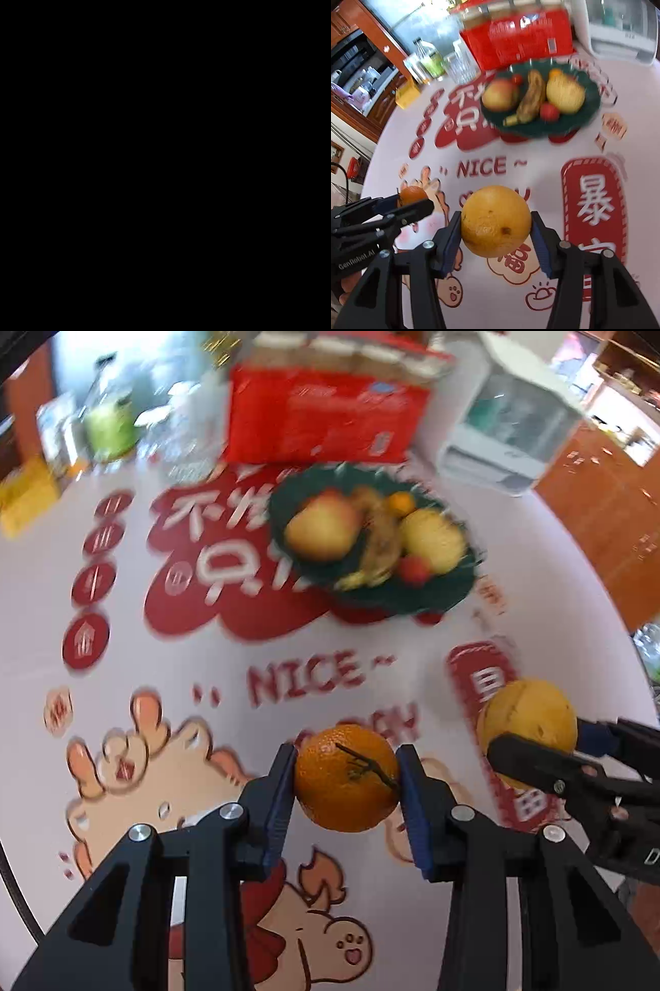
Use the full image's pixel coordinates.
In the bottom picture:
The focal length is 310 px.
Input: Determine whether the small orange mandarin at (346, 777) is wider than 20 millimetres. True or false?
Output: true
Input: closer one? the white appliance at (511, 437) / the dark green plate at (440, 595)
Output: The dark green plate is closer.
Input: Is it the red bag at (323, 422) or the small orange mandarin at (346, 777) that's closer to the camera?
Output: Pretty sure it's the small orange mandarin.
